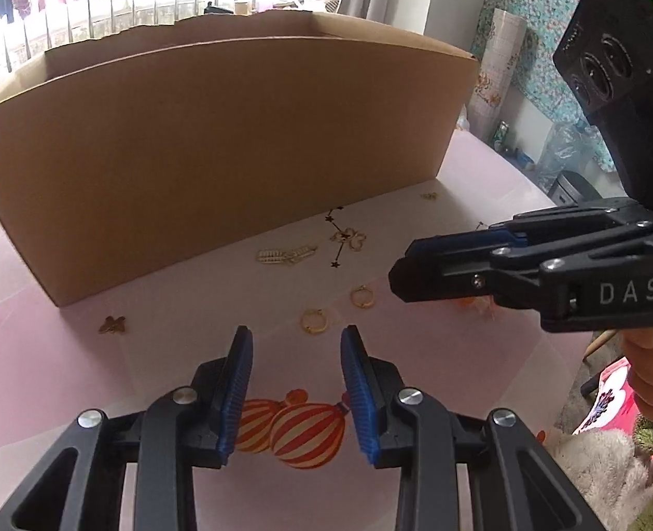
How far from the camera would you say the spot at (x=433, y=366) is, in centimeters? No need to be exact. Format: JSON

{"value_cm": 14}

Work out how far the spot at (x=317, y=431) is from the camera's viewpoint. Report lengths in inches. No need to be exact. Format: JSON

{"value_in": 5}

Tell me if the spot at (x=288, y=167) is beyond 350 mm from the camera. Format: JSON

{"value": false}

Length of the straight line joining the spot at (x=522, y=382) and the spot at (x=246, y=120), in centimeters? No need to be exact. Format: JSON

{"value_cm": 19}

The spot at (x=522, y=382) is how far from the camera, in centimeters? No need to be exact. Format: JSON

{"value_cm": 14}

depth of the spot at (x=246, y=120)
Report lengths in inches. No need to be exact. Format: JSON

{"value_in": 5}

